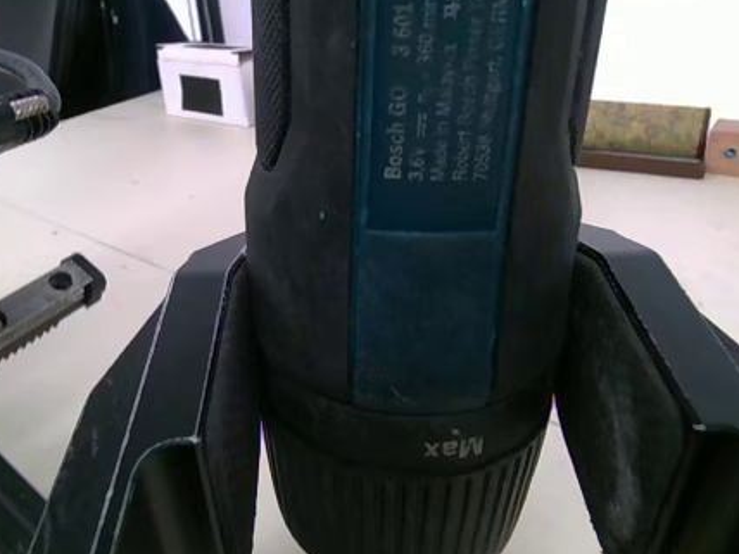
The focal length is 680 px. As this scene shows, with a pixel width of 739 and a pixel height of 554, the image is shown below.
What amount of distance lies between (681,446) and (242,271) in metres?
0.048

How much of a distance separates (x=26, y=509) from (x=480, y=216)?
0.112m

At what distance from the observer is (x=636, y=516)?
0.068 metres

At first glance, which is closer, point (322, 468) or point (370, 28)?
point (370, 28)

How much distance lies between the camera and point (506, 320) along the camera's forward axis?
0.071 metres

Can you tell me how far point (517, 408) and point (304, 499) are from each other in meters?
0.029

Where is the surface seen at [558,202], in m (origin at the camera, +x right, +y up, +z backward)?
(0.019, 0.007, -0.068)

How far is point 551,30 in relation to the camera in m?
0.061

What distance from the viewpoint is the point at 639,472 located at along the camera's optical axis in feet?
0.221

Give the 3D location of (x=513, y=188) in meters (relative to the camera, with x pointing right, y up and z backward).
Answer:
(0.014, 0.008, -0.065)

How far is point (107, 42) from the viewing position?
86.3cm

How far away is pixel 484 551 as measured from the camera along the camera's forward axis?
0.090 metres

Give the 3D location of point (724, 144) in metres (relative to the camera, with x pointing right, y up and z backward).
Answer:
(0.249, 0.094, -0.488)

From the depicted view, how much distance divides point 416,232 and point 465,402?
0.066 ft

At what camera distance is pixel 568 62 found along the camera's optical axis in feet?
0.205

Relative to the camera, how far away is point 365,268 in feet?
0.220

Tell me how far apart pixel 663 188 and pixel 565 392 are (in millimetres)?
436

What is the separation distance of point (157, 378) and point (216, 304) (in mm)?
11

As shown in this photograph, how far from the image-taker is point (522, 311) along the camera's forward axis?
71 millimetres

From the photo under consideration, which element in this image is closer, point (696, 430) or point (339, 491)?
point (696, 430)

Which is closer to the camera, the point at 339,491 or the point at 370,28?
the point at 370,28
